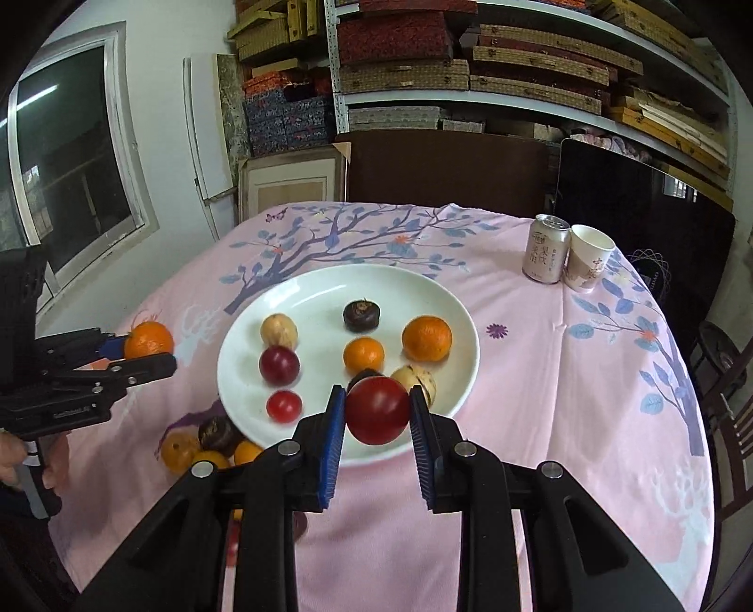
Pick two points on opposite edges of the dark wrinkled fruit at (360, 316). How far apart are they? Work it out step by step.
True span ≈ 3.9 cm
Edge pixels: (343, 316), (379, 316)
Span in the image = 379 - 343 = 36 px
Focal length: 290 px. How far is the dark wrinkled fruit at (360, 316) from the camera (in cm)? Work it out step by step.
Distance = focal length · true span / span in the image = 290 · 3.9 / 36 = 31.4 cm
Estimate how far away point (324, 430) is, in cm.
8.7
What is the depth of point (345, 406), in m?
0.118
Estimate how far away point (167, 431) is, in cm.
22.8
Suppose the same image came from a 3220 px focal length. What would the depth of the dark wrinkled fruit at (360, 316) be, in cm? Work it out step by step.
Distance = focal length · true span / span in the image = 3220 · 3.9 / 36 = 348.8 cm
